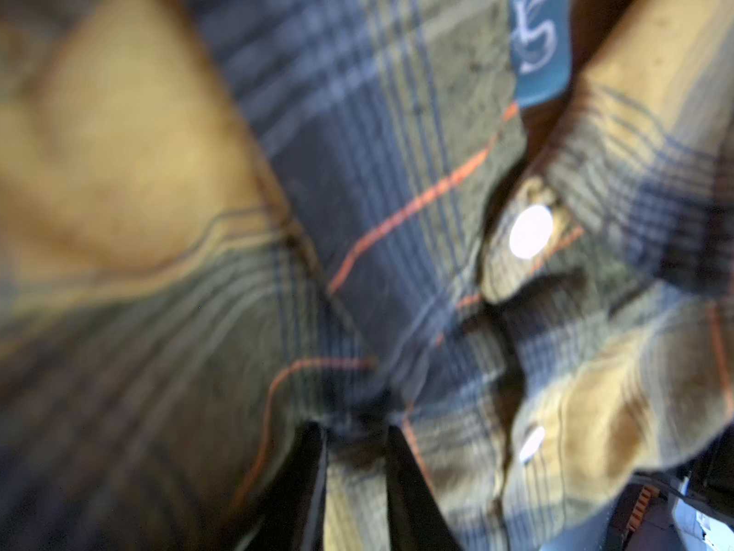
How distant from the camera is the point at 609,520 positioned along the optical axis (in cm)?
52.9

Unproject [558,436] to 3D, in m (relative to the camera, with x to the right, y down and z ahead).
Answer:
(0.081, 0.064, 0.138)

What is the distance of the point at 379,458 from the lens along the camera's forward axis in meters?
0.103

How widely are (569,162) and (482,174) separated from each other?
0.82 inches

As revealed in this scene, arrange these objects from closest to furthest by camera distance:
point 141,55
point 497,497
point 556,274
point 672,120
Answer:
point 141,55, point 672,120, point 556,274, point 497,497

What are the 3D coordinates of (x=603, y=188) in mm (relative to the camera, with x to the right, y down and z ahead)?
(57, -20, 78)

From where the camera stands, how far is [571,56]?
0.069 m

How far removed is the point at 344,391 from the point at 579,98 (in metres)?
0.095

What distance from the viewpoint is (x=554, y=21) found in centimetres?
6.4

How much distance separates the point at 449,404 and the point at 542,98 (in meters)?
0.090

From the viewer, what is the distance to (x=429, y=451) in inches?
4.70

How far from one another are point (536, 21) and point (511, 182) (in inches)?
1.17

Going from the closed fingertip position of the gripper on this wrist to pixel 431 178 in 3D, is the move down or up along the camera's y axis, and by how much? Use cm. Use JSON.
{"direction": "up", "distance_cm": 6.8}

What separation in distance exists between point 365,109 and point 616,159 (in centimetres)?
6.3

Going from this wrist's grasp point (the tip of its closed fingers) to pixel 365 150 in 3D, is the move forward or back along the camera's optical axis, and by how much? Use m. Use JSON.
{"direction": "back", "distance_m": 0.037}

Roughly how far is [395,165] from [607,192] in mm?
55

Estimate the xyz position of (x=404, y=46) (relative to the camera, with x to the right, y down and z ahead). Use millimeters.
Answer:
(7, -38, 55)

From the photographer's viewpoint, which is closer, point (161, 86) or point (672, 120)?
point (161, 86)

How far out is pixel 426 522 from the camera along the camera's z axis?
6.5 centimetres

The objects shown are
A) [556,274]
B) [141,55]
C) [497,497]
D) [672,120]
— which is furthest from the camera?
[497,497]

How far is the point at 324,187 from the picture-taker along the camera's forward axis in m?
0.061

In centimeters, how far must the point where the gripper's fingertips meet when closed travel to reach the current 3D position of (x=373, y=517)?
3.1

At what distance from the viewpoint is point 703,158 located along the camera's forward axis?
76 mm

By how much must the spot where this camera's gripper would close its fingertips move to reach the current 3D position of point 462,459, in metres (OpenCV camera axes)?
(0.041, 0.015, 0.022)

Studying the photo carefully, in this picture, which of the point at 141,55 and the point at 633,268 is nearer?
the point at 141,55

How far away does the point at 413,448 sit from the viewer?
118mm

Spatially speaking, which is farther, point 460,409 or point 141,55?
point 460,409
